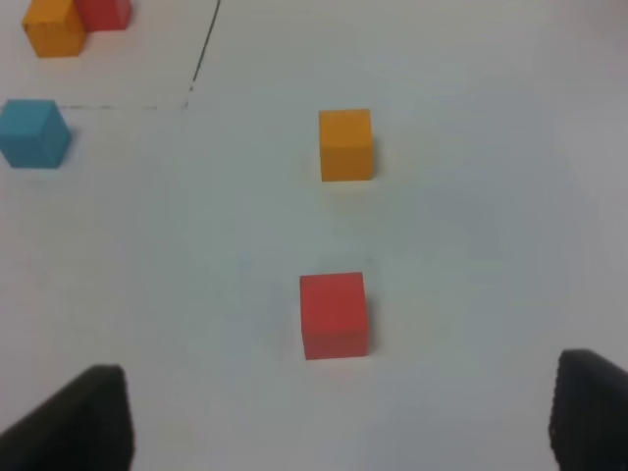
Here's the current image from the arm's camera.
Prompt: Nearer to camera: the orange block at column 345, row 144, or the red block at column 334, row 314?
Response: red block

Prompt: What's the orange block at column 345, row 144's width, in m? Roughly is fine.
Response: 0.04

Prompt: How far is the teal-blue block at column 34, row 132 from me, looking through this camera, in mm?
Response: 435

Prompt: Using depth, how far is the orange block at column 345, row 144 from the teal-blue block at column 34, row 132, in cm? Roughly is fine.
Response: 22

